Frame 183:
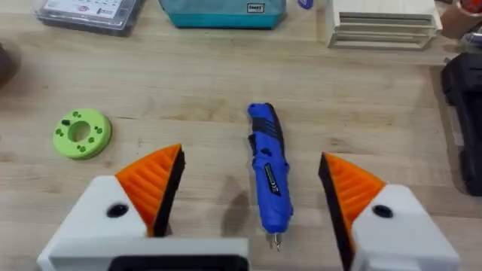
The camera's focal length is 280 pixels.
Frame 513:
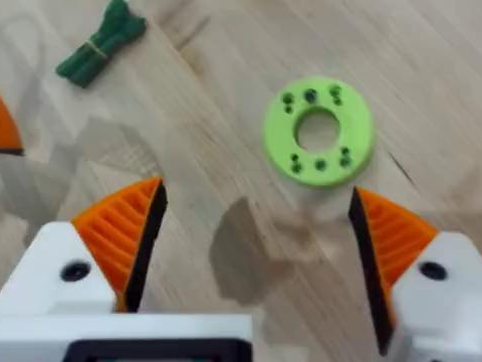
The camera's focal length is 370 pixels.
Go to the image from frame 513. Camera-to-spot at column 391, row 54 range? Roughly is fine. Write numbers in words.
Thirty-two centimetres.

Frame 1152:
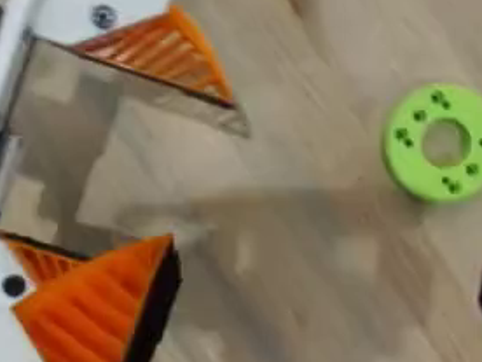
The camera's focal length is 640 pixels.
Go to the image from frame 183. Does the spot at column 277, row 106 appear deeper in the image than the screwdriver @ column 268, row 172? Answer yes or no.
Yes.

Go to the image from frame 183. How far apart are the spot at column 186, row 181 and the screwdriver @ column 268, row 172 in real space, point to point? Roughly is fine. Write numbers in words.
Fourteen centimetres.

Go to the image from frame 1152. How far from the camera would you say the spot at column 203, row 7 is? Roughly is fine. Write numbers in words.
Forty-eight centimetres.

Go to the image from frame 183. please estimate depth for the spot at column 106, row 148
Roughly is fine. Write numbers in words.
Forty-seven centimetres.

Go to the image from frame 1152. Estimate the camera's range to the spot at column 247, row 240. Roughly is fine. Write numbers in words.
Forty-eight centimetres.

